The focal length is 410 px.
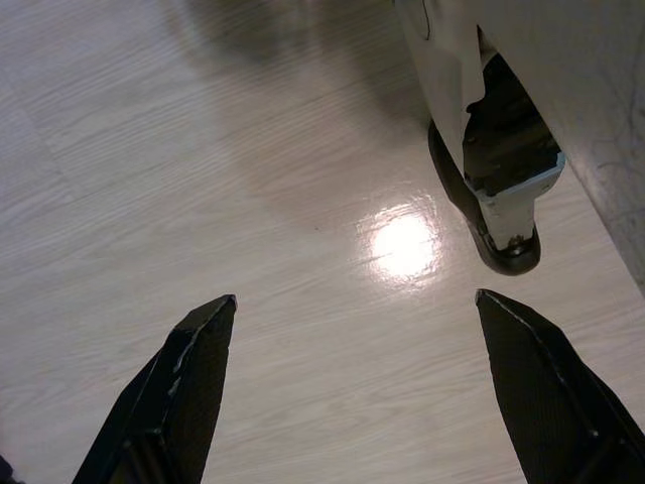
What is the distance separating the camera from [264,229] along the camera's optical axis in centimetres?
48.0

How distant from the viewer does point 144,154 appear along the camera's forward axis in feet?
1.536

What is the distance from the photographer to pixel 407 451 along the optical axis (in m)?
0.522

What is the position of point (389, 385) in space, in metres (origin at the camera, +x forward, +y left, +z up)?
(0.509, -0.084, -0.181)

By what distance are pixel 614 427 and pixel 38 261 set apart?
60.0cm

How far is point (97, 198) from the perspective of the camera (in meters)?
0.483

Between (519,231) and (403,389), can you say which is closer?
(519,231)

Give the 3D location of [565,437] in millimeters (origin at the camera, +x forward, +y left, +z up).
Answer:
(71, -43, -34)

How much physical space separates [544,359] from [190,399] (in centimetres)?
6.9

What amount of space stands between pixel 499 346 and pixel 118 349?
530mm

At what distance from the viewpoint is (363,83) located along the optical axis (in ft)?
1.414

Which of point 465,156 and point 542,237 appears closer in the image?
point 465,156

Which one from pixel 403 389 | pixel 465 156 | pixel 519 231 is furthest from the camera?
pixel 403 389

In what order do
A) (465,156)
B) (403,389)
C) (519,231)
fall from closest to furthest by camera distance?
(465,156) → (519,231) → (403,389)

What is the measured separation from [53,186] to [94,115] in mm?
100

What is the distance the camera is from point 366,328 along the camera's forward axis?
1.635 feet

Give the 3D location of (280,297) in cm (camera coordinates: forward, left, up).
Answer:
(49.8, 5.2, -6.9)

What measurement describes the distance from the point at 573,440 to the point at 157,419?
70 mm

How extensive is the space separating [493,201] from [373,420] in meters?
0.356

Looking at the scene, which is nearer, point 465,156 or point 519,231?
point 465,156

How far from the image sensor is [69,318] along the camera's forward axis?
0.519 metres

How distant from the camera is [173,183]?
1.553ft

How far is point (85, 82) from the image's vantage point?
1.488 feet
